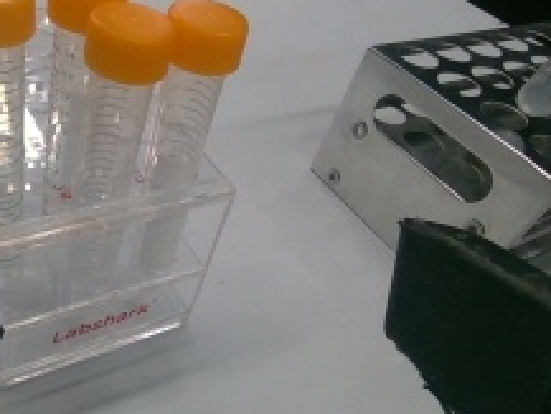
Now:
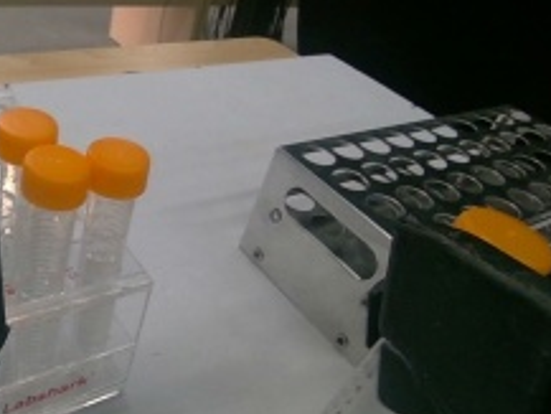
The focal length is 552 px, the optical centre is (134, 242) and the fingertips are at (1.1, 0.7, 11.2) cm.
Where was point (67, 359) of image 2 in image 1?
[127, 282]
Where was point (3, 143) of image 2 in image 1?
[60, 4]
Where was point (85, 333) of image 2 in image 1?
[149, 251]
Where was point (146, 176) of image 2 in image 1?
[241, 46]
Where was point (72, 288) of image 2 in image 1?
[138, 193]
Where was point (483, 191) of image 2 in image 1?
out of view
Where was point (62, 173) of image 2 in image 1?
[138, 33]
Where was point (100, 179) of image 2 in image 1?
[185, 45]
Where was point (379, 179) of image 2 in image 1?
[493, 84]
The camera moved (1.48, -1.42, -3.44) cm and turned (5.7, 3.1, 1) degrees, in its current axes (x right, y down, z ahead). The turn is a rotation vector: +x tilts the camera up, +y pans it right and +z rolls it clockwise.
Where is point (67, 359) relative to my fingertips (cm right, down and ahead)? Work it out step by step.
Same point in image 1: (127, 282)
Lens distortion: small
Without the rotation = (127, 282) rotated by (-5.7, -3.1, -1) degrees = (98, 338)
Shift in x = 98 - 67 = 31 px
Pixels from centre = 98 - 134 = -36 px
Depth = (focal length * move right - pixels from centre * move ahead) / shift = (552 * 1.48 - (-36) * (-3.44)) / 31 = (816.96 - 123.84) / 31 = 693.12 / 31 = 22.4 cm
Right of the camera = (x - centre x) * depth / focal length = (67 - 134) * 22.4 / 552 = -2.7 cm
Down from the camera = (y - centre y) * depth / focal length = (359 - 242) * 22.4 / 552 = 4.7 cm
From the fingertips = (right, down, depth) - fingertips = (-2.7, 4.7, 22.4) - (1.1, 0.7, 11.2) = (-3.8, 4.0, 11.2) cm
Between the fingers? no
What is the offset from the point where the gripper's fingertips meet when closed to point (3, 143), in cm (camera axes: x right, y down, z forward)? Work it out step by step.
Same point in image 1: (60, 4)
Lens distortion: small
Without the rotation = (60, 4) rotated by (-5.7, -3.1, -1) degrees = (29, 66)
Shift in y = 66 - 143 = -77 px
Pixels from centre = 66 - 242 = -176 px
Depth = (focal length * move down - pixels from centre * move ahead) / shift = (552 * (-1.42) - (-176) * (-3.44)) / (-77) = (-783.84 - 605.44) / (-77) = -1389.28 / (-77) = 18.0 cm
Right of the camera = (x - centre x) * depth / focal length = (3 - 134) * 18.0 / 552 = -4.3 cm
Down from the camera = (y - centre y) * depth / focal length = (143 - 242) * 18.0 / 552 = -3.2 cm
From the fingertips = (right, down, depth) - fingertips = (-4.3, -3.2, 18.0) - (1.1, 0.7, 11.2) = (-5.4, -3.9, 6.8) cm
Between the fingers? no
